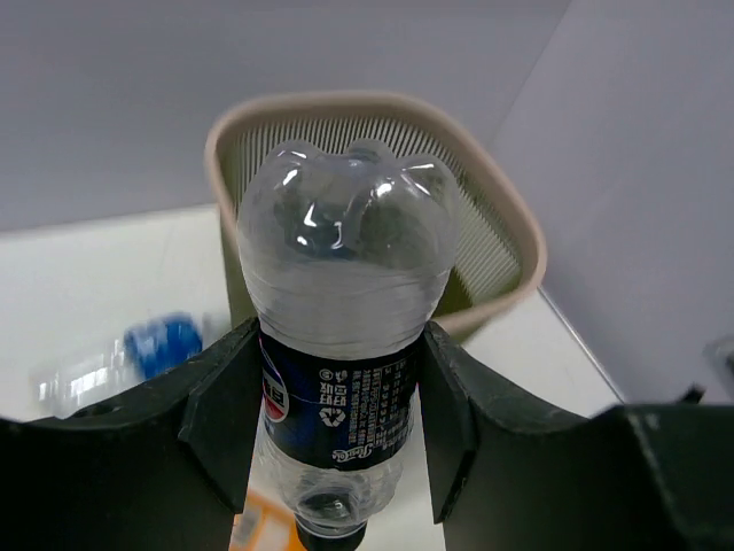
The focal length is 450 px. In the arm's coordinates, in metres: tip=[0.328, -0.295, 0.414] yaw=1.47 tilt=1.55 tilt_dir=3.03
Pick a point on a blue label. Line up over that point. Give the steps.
Blue label: pixel (335, 413)
Spot straight below the gripper: (342, 330)
Offset right in the image: about -0.002 m
Offset up in the image: about -0.030 m
Image right, in the arm's axes = (cos(yaw), sin(yaw)) = (cos(1.47), sin(1.47)) = (0.101, 0.995)
Image up, in the arm's axes = (-sin(yaw), cos(yaw)) = (-0.995, 0.101)
Move = offset right * image right + offset up * image up = -0.002 * (0.101, 0.995) + (-0.030) * (-0.995, 0.101) = (0.030, -0.005) m
New position = tip + move = (0.328, -0.295) + (0.030, -0.005) = (0.358, -0.300) m
Distance to move = sqrt(0.030^2 + (-0.005)^2) = 0.030 m
Lined up to begin with (within 0.02 m)? 0.030 >= 0.02, so no
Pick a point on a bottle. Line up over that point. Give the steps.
Bottle: pixel (348, 235)
Spot straight below the gripper: (342, 330)
Offset right in the image: about -0.011 m
Offset up in the image: about -0.003 m
Image right, in the arm's axes = (cos(yaw), sin(yaw)) = (cos(1.47), sin(1.47)) = (0.101, 0.995)
Image up, in the arm's axes = (-sin(yaw), cos(yaw)) = (-0.995, 0.101)
Move = offset right * image right + offset up * image up = -0.011 * (0.101, 0.995) + (-0.003) * (-0.995, 0.101) = (0.002, -0.011) m
New position = tip + move = (0.328, -0.295) + (0.002, -0.011) = (0.330, -0.306) m
Distance to move = sqrt(0.002^2 + (-0.011)^2) = 0.011 m
Lined up to begin with (within 0.02 m)? 0.011 < 0.02, so yes
